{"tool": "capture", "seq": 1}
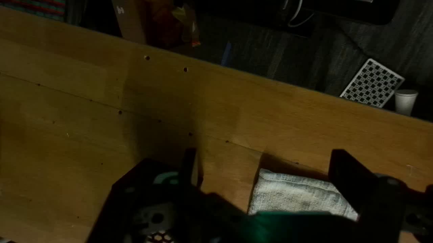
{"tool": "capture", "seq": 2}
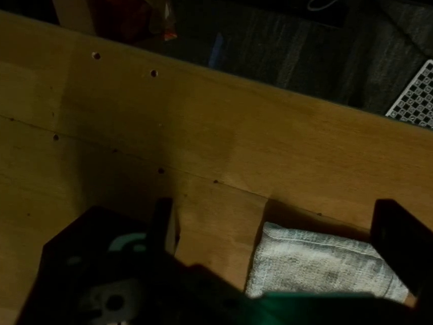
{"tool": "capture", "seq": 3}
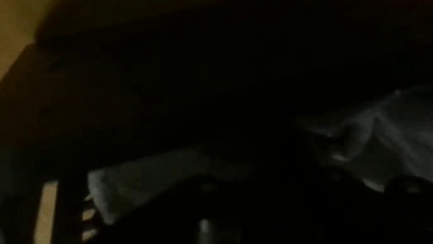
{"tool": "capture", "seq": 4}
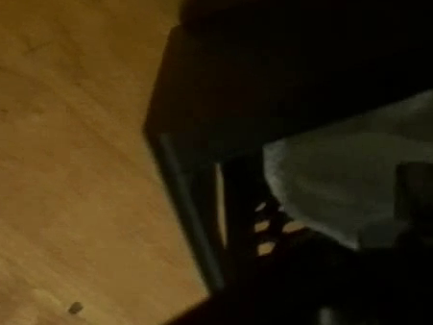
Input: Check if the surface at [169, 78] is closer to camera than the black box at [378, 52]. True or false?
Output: False.
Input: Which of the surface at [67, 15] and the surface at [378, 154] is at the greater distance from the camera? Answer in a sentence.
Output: I think the surface at [67, 15].
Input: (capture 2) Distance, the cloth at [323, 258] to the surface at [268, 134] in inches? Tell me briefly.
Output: Estimated: 7.1 inches.
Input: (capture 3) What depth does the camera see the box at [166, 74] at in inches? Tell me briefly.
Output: About 4.7 inches.
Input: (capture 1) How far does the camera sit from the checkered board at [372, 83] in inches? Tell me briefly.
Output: Roughly 46.6 inches from the viewpoint.
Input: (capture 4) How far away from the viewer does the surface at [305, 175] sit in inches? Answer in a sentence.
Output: I'd estimate 7.5 inches.
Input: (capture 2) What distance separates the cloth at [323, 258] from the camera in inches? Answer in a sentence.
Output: It's 19.5 inches away.
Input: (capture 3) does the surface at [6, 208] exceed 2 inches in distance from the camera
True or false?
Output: True.
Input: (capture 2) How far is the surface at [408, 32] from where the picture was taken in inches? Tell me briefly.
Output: About 46.1 inches.
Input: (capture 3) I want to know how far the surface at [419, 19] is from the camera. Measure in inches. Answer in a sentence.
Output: That's 4.9 inches.
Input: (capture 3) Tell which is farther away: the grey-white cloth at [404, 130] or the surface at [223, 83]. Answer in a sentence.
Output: The farther one is the grey-white cloth at [404, 130].
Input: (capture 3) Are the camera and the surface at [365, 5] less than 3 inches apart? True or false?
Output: False.
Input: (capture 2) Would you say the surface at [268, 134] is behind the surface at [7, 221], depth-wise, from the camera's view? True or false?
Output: False.
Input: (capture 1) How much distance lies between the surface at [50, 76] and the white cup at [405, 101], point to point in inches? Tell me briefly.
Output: Just about 52.9 inches.
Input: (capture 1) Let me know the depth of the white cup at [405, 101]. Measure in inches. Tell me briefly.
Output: 44.1 inches, roughly.
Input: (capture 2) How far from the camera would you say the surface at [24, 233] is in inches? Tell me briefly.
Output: Roughly 22.4 inches from the viewpoint.
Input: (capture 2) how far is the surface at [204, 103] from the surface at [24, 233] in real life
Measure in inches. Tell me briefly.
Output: 13.8 inches or so.
